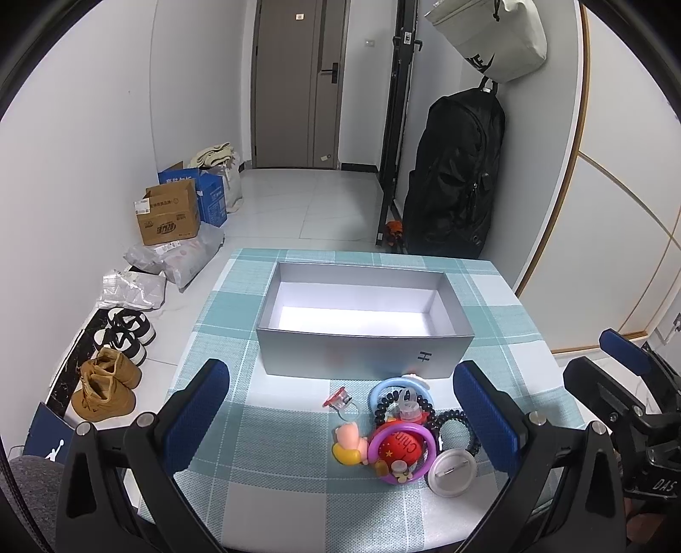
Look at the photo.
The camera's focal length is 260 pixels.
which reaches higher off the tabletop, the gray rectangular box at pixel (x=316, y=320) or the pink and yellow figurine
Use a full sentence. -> The one that's taller is the gray rectangular box.
